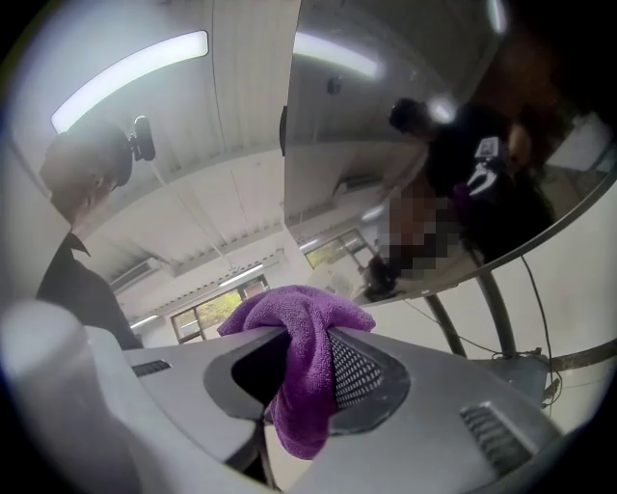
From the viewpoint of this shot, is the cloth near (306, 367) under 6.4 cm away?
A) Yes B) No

B

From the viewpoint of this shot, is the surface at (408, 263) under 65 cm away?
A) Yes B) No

A

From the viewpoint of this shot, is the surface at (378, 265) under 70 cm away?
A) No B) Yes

B

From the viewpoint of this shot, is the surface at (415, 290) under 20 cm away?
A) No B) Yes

A

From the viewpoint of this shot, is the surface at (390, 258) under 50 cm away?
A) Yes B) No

A

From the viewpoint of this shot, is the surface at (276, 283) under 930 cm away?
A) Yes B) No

A

